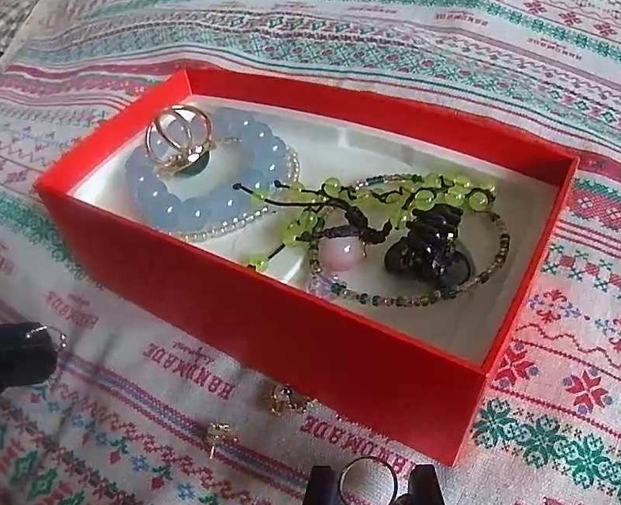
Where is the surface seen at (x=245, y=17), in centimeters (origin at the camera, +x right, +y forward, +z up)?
(-5.6, 34.4, 18.8)

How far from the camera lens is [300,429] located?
5.72 inches

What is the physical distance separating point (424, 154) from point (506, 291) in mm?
66

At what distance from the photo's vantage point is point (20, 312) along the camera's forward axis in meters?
0.194

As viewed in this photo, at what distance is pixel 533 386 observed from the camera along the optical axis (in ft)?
0.467

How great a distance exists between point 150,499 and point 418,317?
0.339 feet

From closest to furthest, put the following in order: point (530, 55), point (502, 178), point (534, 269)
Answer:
1. point (534, 269)
2. point (502, 178)
3. point (530, 55)

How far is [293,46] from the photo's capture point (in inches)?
11.98

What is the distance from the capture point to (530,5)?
0.321m

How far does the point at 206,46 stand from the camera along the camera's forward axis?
313 mm

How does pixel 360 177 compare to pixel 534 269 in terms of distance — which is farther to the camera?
pixel 360 177

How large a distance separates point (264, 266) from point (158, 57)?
25.7 cm

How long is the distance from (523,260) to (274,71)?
0.222 metres

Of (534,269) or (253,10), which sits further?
(253,10)

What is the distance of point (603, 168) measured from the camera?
20.4 cm

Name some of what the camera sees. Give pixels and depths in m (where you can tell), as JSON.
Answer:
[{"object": "ring", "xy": [368, 479]}, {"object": "red box", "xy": [294, 322], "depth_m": 0.120}]

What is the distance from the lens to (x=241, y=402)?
156 mm

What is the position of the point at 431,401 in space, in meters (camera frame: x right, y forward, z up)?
(0.029, 0.108, -0.035)
